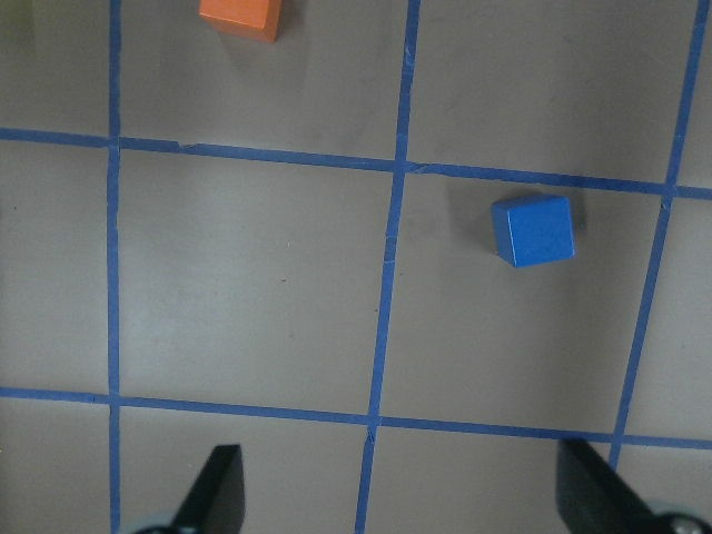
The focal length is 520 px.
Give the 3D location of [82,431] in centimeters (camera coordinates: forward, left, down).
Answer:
(49.4, 26.4, 15.7)

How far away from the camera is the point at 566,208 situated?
40.5 cm

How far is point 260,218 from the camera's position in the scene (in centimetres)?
45.5

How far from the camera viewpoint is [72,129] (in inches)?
17.30

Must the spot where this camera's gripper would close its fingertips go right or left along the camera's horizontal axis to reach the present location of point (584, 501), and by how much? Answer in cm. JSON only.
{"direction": "right", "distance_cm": 4.4}

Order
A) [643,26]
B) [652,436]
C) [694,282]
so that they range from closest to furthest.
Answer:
[643,26]
[694,282]
[652,436]

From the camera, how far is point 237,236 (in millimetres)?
458

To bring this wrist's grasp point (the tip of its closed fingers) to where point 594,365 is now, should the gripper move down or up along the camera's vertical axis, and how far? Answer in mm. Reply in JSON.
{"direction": "down", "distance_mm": 34}

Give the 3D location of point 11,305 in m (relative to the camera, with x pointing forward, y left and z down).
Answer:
(0.469, 0.315, 0.035)

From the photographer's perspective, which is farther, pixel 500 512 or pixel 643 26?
pixel 500 512

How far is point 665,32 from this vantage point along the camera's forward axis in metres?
0.427

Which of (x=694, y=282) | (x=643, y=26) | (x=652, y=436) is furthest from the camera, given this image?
(x=652, y=436)

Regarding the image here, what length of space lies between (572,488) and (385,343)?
0.346 m

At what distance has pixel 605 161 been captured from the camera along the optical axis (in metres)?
0.447

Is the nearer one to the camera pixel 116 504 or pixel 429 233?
pixel 429 233

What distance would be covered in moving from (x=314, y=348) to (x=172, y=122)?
233mm

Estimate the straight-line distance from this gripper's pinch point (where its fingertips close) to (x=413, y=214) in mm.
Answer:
315

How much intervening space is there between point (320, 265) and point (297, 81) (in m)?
0.158

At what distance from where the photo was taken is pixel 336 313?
472 millimetres

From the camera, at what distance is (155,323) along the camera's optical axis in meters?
0.473

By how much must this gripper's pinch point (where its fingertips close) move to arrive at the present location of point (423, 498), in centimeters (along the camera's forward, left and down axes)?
(35.0, -5.2, 17.1)

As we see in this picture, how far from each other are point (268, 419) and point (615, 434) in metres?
0.334

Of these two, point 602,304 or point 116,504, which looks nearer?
point 602,304

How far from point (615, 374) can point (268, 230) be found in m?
0.349

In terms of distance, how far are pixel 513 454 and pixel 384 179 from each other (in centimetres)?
29.2

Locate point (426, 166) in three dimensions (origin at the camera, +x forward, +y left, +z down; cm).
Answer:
(44.7, -5.9, -8.7)

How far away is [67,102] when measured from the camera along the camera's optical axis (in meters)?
0.435
